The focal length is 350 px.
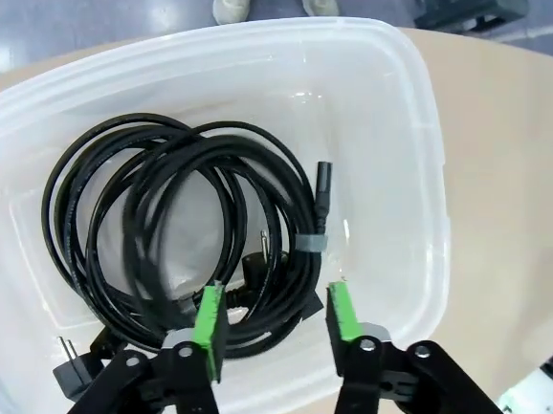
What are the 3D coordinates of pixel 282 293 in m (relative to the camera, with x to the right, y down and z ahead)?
(0.004, 0.060, 0.238)

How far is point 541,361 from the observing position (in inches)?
20.50

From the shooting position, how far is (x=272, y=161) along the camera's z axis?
228 millimetres

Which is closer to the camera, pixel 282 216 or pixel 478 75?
pixel 282 216

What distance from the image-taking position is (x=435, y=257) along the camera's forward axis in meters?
0.204

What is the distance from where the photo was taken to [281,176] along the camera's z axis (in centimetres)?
23.0

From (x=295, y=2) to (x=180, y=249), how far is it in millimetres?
1124

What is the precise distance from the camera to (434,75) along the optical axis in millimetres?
311

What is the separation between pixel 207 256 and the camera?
0.878 feet

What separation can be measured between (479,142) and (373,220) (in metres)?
0.201

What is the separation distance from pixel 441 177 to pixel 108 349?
24.9 centimetres

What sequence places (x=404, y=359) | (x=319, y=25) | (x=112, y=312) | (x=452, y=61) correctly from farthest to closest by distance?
(x=452, y=61)
(x=112, y=312)
(x=319, y=25)
(x=404, y=359)

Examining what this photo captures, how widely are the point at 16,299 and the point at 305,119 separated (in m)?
0.286

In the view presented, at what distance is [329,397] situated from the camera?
0.349m

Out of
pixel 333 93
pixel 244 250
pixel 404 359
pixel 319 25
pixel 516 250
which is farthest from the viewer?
pixel 516 250

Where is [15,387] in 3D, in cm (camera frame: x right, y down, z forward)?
(-26.2, 18.1, 24.1)

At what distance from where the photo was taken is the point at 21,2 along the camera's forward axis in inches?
31.88

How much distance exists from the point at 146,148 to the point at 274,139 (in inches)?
3.56

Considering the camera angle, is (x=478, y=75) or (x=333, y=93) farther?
(x=478, y=75)

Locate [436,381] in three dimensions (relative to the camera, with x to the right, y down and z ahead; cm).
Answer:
(4.7, 5.1, 8.5)

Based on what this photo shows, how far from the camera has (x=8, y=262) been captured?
218 mm

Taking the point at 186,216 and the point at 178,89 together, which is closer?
the point at 178,89

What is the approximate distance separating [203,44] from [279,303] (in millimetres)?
172
